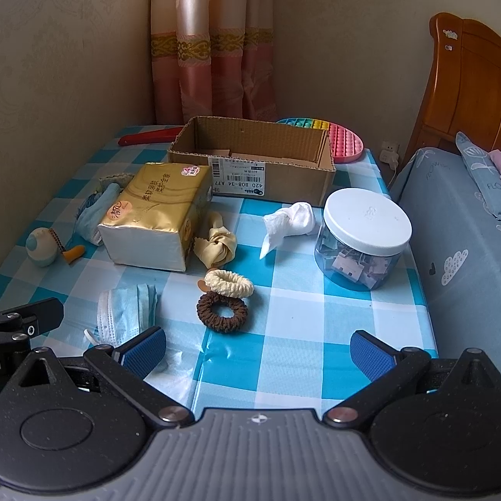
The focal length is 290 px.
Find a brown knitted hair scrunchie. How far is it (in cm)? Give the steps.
Pixel: (222, 324)
Edge pixels: (197, 306), (246, 319)
Span in pixels = √((246 - 197)² + (319 - 306)²) = 51 px
Physical span ≈ 4.7 cm
Depth = focal length · physical span / span in pixels = 290 · 4.7 / 51 = 26.7 cm
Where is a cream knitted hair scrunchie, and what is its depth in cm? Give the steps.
Pixel: (229, 284)
Edge pixels: (205, 276), (253, 292)
Span in pixels = √((253 - 205)² + (292 - 276)²) = 51 px
Physical span ≈ 4.7 cm
Depth = focal length · physical span / span in pixels = 290 · 4.7 / 51 = 26.7 cm
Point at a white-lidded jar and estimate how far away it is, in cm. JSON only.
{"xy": [364, 234], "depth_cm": 26.2}
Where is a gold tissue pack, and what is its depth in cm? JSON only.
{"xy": [154, 218], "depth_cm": 27.0}
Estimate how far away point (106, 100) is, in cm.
46.7
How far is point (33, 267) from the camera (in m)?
0.291
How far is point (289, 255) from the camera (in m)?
0.332
